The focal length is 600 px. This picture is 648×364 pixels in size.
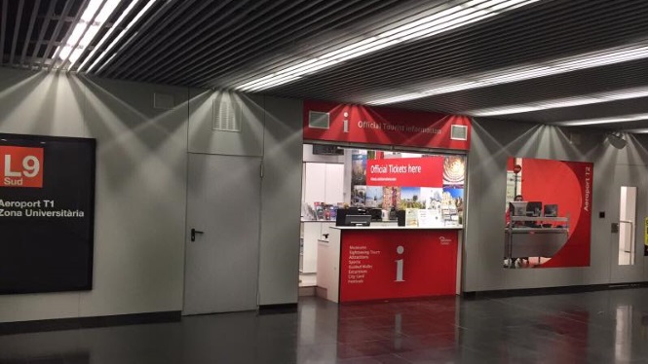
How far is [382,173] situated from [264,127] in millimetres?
4240

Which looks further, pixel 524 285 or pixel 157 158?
pixel 524 285

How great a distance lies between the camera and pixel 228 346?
6289 mm

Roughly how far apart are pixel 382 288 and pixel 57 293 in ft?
15.1

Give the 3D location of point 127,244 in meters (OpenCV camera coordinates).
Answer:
(-2.41, 0.77, 7.35)

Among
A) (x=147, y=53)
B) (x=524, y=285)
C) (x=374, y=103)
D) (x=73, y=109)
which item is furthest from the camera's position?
(x=524, y=285)

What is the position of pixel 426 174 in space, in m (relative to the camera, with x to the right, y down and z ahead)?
(1.83, -0.13, 10.70)

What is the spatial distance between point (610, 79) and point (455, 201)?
448cm

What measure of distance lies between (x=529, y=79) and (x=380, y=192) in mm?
6883

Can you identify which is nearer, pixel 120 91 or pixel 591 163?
pixel 120 91

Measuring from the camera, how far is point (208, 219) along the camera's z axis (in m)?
7.89

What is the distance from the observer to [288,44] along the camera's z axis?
536cm

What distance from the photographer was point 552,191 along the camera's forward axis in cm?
1171

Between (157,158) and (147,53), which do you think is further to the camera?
(157,158)

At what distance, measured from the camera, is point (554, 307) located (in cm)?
924

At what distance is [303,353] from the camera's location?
609 centimetres

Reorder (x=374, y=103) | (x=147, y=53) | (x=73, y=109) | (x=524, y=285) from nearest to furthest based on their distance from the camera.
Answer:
(x=147, y=53)
(x=73, y=109)
(x=374, y=103)
(x=524, y=285)

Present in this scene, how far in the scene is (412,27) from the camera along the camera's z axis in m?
4.74

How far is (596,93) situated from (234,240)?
4.98 metres

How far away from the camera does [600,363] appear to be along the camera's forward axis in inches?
241

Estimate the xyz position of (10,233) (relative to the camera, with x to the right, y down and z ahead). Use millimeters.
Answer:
(-3528, 575, 6738)

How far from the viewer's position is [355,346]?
6.47 meters

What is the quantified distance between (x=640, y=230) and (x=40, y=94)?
10866mm
